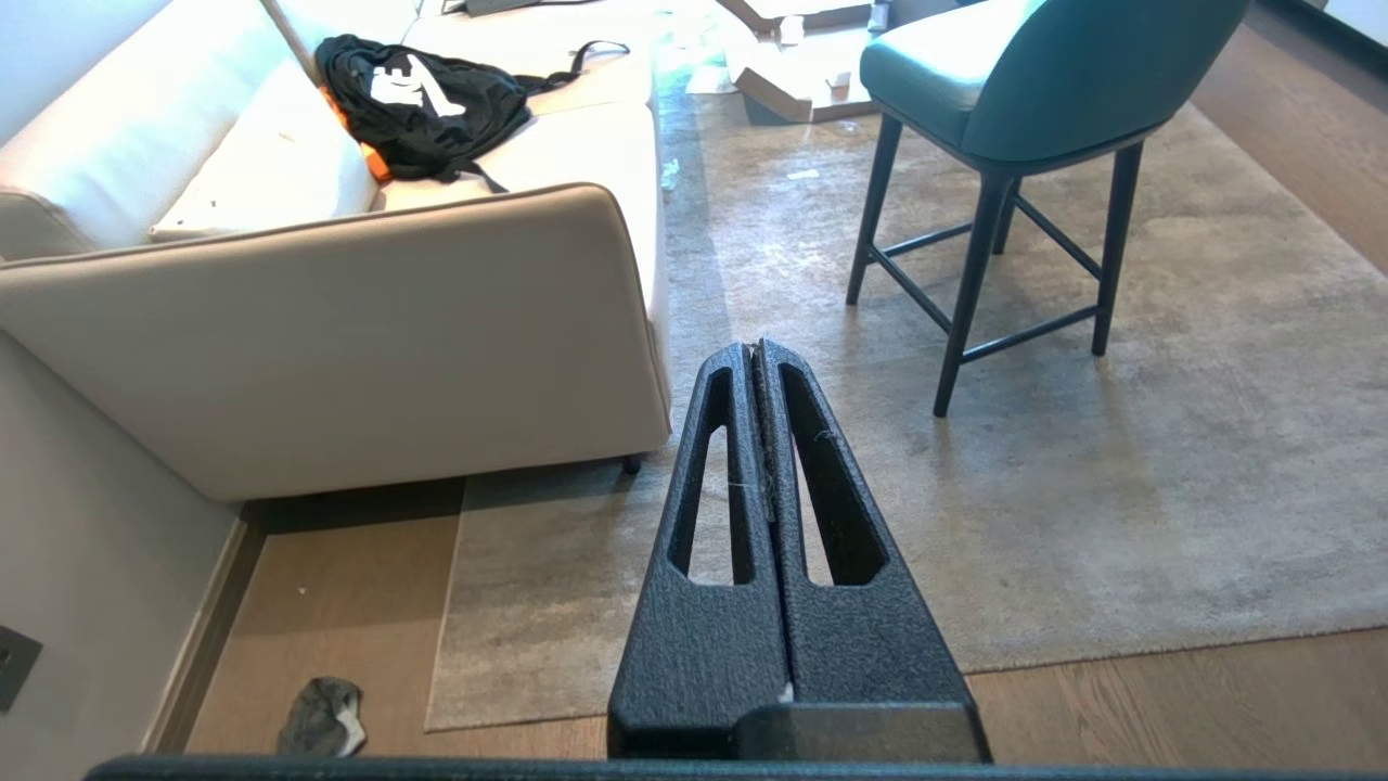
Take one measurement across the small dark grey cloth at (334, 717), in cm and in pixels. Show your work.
True span ≈ 11.1 cm
Edge pixels: (287, 717), (360, 717)
Span in pixels = 360 − 287 = 73 px
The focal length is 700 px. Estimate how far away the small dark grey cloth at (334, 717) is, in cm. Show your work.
Depth = focal length × true span / span in pixels = 700 × 11.1 / 73 = 106.4 cm
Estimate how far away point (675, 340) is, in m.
1.60
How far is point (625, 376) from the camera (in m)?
1.08
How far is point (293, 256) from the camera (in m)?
0.87
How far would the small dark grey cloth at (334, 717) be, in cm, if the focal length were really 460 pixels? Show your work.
Depth = focal length × true span / span in pixels = 460 × 11.1 / 73 = 69.9 cm
